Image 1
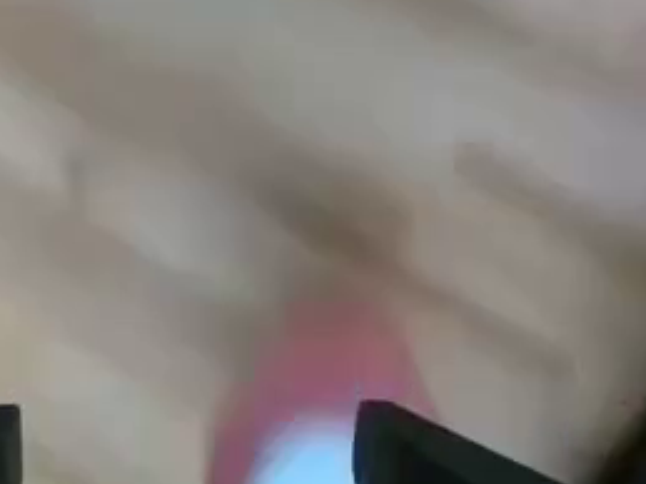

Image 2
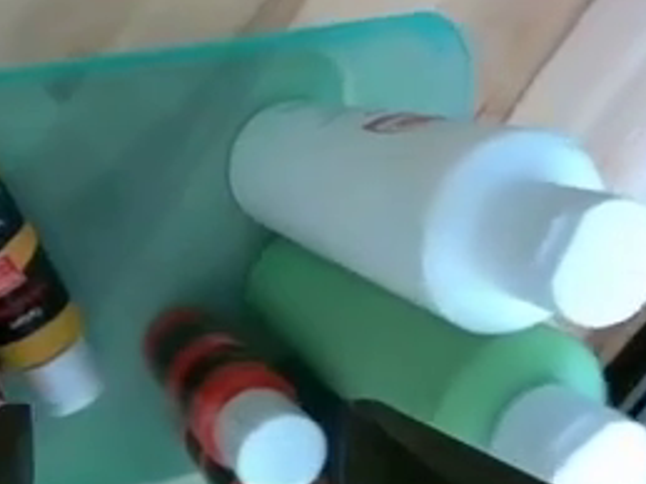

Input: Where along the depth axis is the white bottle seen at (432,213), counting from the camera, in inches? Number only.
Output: 7.5
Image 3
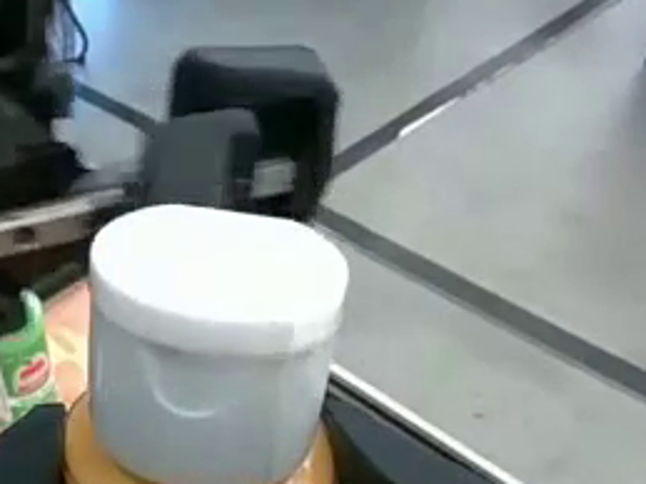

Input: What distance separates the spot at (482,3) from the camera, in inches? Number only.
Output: 134.5
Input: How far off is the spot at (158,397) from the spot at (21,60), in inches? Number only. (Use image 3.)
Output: 5.2
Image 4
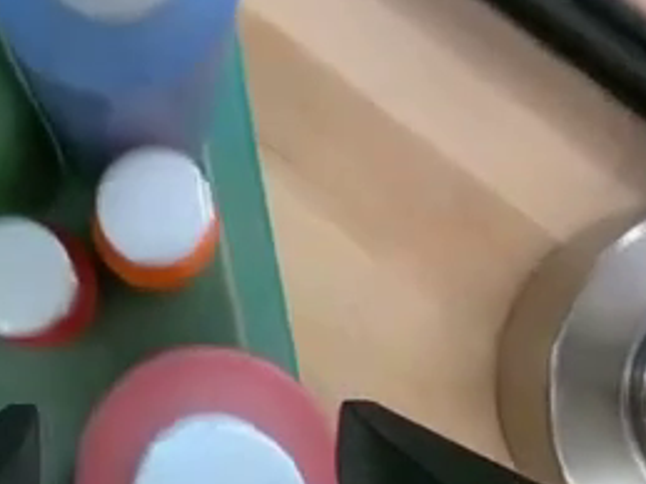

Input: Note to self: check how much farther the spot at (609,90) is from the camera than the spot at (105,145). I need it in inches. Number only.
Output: 5.1
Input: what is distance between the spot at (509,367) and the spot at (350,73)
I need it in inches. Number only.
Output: 4.6
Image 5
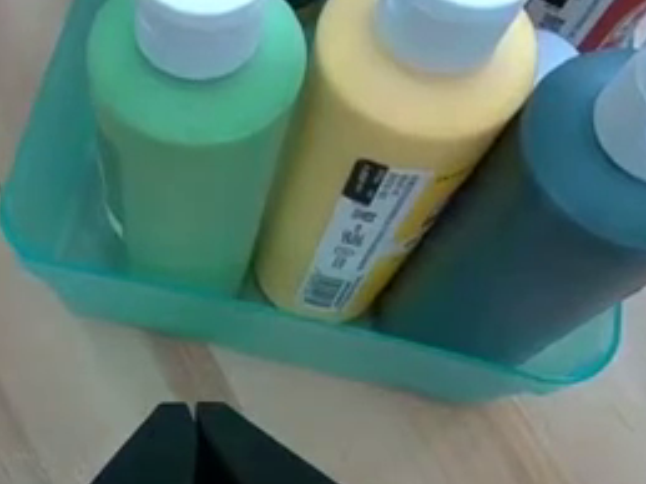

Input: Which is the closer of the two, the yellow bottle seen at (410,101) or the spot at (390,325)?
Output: yellow bottle seen at (410,101)
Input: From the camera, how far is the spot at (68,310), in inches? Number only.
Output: 11.4
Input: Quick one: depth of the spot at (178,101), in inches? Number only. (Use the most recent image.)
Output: 6.7
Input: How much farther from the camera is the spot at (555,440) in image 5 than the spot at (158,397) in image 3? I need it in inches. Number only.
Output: 8.9
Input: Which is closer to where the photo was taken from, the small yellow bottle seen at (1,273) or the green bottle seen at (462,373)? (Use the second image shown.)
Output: green bottle
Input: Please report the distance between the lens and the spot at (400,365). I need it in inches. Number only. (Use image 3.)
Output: 73.9
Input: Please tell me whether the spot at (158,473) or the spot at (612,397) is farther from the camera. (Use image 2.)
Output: spot at (612,397)
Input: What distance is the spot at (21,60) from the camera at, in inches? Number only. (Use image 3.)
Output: 7.3
